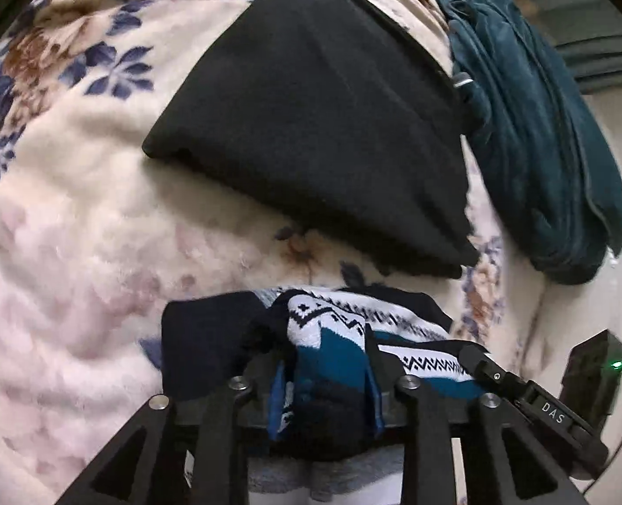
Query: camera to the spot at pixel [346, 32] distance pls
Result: 14.8 cm.
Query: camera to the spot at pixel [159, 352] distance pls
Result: 12.0 cm.
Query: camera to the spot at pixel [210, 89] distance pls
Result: 11.4 cm.
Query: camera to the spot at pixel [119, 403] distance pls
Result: 10.1 cm.
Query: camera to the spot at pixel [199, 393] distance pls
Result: 11.2 cm.
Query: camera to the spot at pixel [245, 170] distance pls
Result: 12.6 cm.
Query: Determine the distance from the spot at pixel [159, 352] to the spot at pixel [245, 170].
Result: 10.4 cm.
